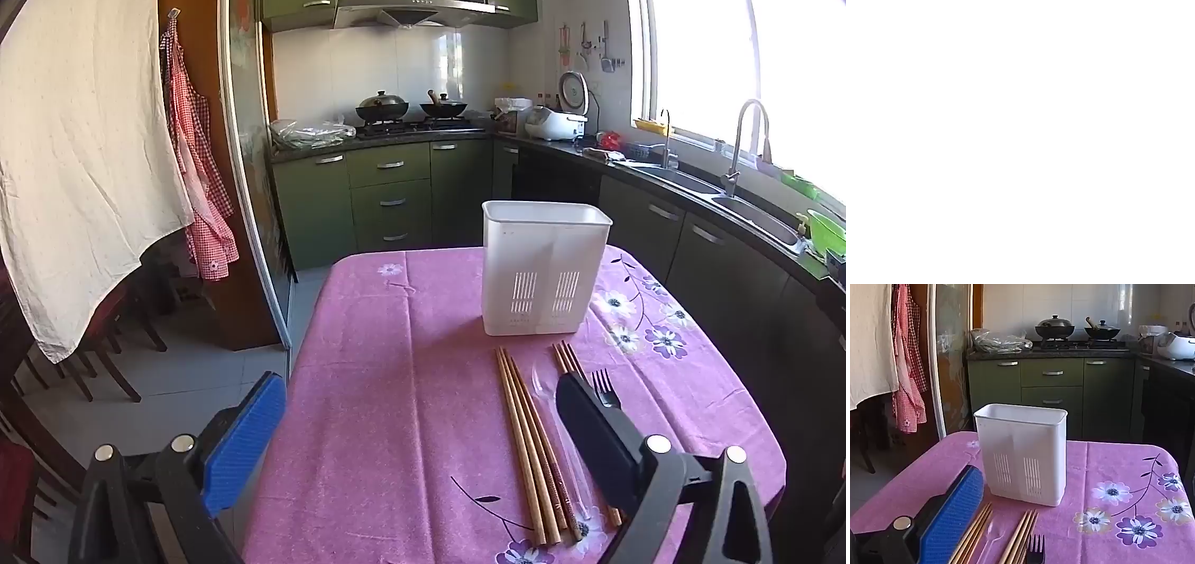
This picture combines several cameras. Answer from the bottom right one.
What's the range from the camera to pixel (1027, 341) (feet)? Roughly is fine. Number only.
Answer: 6
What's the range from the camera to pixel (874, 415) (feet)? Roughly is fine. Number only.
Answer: 7
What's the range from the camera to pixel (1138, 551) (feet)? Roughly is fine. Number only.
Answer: 1
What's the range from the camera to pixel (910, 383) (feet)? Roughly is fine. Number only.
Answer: 4
